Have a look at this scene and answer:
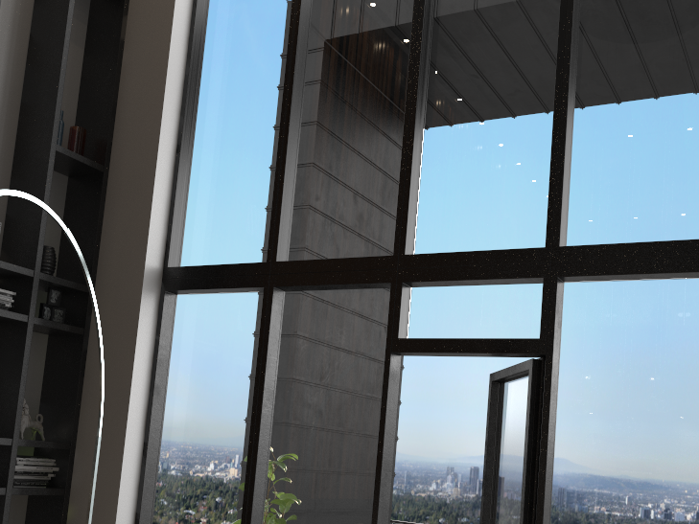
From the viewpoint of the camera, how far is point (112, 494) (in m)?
5.05

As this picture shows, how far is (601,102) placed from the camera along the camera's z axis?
174 inches

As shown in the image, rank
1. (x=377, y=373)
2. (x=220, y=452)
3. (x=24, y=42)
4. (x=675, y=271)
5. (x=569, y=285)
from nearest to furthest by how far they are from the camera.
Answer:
(x=675, y=271)
(x=569, y=285)
(x=377, y=373)
(x=220, y=452)
(x=24, y=42)

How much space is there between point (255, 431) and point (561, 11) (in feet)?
9.28

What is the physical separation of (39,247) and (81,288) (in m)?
0.40

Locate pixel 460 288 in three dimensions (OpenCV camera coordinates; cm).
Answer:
(60, 15, 454)

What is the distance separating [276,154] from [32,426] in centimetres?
231

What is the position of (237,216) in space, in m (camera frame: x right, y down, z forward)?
(-0.72, -0.28, 5.44)

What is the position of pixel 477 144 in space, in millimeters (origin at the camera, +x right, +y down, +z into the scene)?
(704, -636, 4710)

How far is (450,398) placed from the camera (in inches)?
894

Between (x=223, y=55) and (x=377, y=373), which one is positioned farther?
(x=223, y=55)

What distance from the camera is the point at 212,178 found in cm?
562

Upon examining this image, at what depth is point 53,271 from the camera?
5427 millimetres

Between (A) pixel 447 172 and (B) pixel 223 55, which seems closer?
(A) pixel 447 172

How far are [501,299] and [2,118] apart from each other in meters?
3.33

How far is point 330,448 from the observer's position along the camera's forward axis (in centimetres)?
469

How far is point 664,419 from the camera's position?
12.7 feet

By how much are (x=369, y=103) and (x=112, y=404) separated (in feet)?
8.00

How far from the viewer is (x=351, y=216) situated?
5.01m

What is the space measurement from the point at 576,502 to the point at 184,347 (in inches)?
105

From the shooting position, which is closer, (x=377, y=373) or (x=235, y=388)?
(x=377, y=373)

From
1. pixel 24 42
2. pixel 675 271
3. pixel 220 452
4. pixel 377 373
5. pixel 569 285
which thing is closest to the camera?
pixel 675 271

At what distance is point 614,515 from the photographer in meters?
3.85
